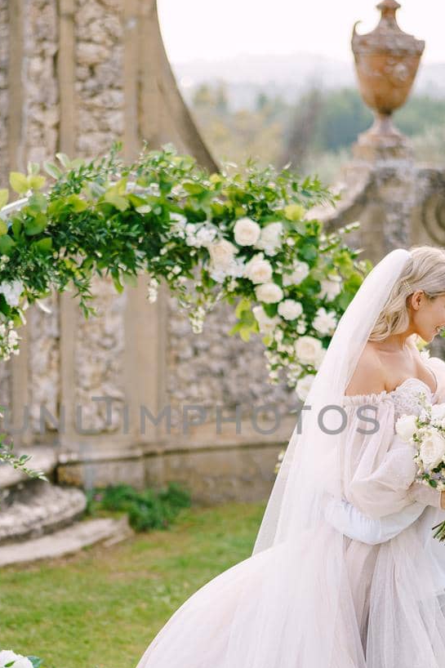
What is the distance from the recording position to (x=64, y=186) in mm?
4861

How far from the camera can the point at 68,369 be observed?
8731 mm

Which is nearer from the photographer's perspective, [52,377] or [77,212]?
[77,212]

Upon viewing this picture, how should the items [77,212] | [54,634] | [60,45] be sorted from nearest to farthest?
[77,212] → [54,634] → [60,45]

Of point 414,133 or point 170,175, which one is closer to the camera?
point 170,175

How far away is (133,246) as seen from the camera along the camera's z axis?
4969 mm

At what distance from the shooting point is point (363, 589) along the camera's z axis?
4.01 m

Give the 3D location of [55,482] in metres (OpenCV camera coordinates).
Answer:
(-1.03, 0.92, 8.74)

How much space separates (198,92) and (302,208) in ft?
177

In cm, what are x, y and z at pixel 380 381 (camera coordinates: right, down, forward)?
(45, 14, 405)

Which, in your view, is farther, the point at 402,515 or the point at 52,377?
the point at 52,377

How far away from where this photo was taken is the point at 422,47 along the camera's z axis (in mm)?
9701

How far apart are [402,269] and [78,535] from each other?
4.70 m

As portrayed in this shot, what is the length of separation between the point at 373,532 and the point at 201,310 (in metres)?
1.56

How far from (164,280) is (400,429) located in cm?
170

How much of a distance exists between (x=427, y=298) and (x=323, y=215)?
5535 millimetres

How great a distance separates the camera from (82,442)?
347 inches

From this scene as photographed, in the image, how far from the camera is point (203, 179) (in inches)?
201

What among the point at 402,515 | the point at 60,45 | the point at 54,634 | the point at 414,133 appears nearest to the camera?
the point at 402,515

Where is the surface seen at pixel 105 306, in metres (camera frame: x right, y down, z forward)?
(-0.72, -0.17, 8.74)

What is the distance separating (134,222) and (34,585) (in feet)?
10.4

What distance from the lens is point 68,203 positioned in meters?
4.79

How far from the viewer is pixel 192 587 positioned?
298 inches
